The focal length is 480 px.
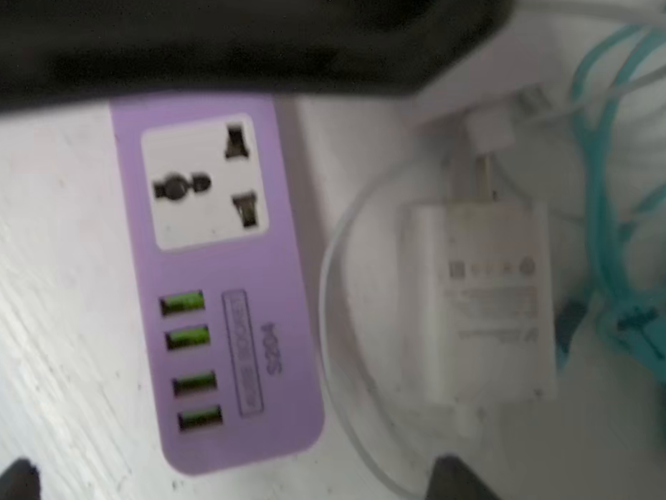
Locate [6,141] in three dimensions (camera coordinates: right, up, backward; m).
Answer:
(-0.114, 0.035, -0.148)

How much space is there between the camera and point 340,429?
0.604 ft

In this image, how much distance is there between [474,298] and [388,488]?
0.07 m

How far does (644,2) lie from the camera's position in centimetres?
21.3

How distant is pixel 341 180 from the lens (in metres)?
0.18

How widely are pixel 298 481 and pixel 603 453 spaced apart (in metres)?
0.12

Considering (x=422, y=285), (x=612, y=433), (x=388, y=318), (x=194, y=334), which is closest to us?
(x=194, y=334)

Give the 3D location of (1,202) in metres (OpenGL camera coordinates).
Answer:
(-0.114, 0.015, -0.148)

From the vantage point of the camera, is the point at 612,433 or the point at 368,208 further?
the point at 612,433

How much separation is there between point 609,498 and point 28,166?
0.24 meters

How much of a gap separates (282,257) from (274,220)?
1.1cm

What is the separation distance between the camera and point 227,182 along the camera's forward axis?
0.459 feet

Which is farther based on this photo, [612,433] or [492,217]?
[612,433]

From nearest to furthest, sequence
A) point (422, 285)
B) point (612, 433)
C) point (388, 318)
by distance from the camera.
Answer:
1. point (422, 285)
2. point (388, 318)
3. point (612, 433)

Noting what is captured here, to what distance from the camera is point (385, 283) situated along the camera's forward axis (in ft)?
0.61

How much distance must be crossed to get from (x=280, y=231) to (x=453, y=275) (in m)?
0.06

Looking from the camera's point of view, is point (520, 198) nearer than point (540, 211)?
No

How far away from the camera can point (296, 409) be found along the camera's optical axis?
5.83 inches

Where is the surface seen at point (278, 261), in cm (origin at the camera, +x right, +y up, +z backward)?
(-1.7, -0.3, -14.5)

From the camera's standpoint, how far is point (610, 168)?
0.690 ft

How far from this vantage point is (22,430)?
15.3 centimetres

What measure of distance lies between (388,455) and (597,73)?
6.25 inches

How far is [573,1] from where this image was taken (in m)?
0.20
